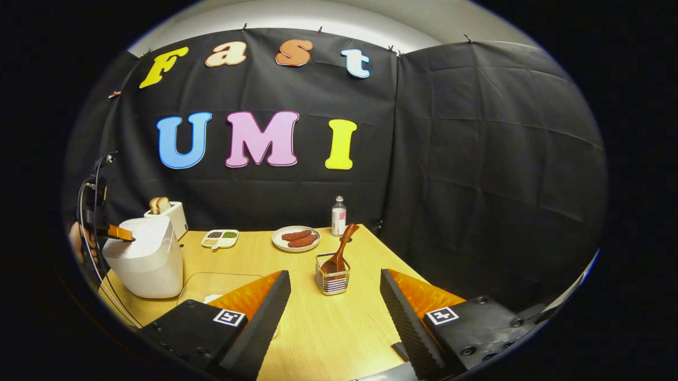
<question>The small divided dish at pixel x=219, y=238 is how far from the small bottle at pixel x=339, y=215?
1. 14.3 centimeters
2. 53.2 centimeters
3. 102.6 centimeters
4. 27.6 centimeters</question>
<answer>2</answer>
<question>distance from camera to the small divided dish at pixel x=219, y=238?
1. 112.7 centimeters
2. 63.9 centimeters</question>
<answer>2</answer>
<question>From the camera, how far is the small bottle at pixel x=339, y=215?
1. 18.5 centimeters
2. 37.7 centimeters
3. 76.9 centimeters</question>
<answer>3</answer>
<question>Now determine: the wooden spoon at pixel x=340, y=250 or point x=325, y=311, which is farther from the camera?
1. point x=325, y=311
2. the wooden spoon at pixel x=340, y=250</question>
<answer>2</answer>
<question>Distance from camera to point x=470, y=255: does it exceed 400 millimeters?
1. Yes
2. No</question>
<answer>1</answer>
